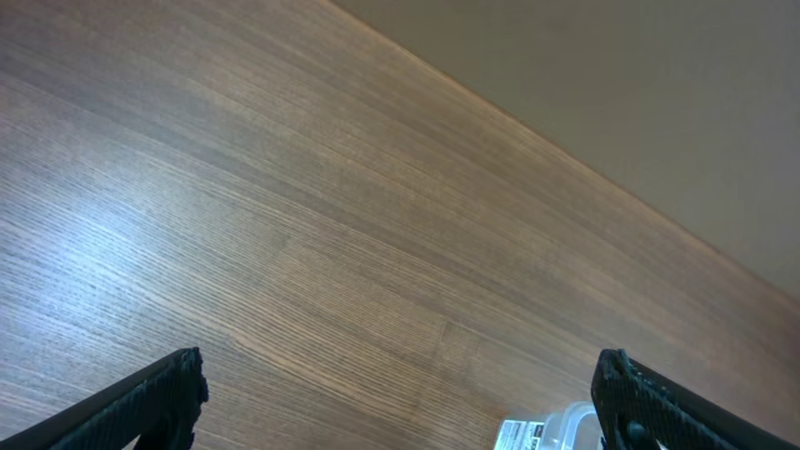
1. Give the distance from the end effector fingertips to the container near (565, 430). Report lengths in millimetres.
240
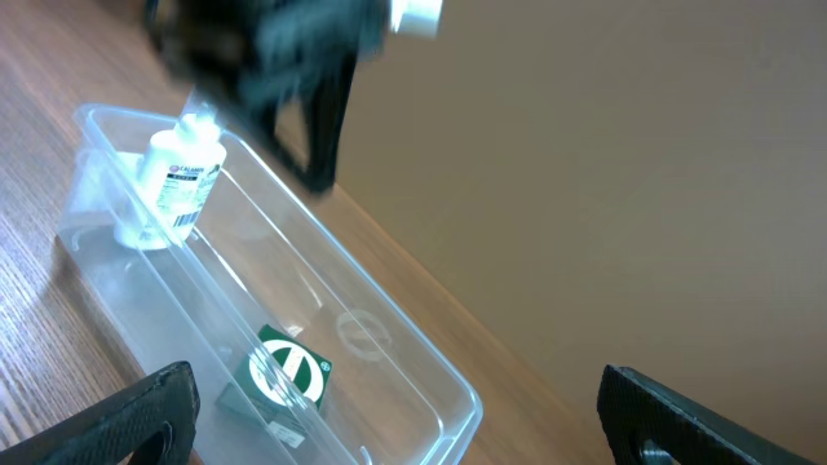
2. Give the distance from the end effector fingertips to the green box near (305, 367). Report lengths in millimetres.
231
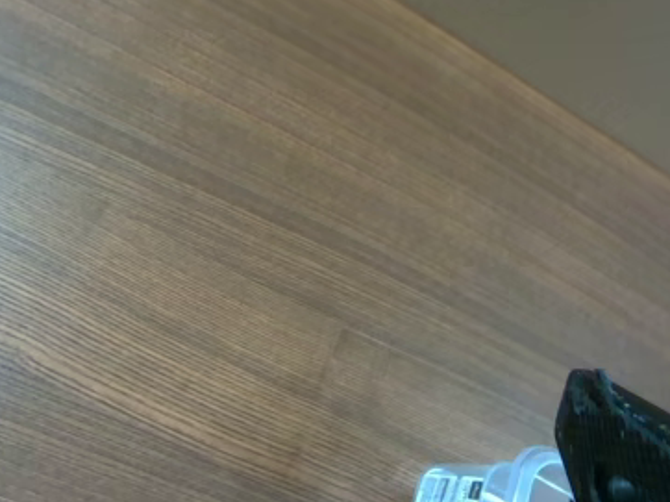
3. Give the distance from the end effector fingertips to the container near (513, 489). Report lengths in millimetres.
242
